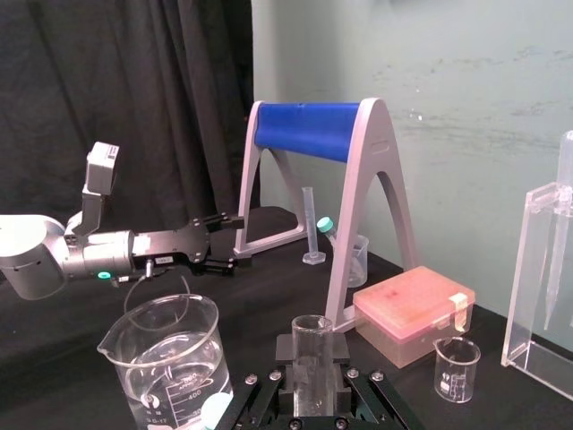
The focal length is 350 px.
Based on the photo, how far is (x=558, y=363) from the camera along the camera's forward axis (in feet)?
1.169

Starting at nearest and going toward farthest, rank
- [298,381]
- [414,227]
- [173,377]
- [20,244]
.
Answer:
[298,381] → [173,377] → [20,244] → [414,227]

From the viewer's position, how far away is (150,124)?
114.2 centimetres

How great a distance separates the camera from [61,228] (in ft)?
1.497

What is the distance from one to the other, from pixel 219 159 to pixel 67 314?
0.553m

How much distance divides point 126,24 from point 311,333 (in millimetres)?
1237

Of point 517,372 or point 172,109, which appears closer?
point 517,372

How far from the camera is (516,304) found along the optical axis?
1.118ft

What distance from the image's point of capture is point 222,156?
3.190ft

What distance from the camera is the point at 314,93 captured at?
1110 millimetres

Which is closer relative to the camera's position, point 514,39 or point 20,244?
point 20,244

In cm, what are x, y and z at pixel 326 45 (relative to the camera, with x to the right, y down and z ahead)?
(10.3, -50.0, 99.9)

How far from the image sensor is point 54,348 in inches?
18.60

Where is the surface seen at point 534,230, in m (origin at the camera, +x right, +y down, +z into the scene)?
(0.222, 0.009, 0.317)

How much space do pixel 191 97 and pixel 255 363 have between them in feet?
2.817

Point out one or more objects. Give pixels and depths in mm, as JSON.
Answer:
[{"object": "test tube", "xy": [311, 345], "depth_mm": 149}]

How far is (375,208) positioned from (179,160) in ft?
2.020

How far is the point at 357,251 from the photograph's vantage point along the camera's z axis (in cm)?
50.8
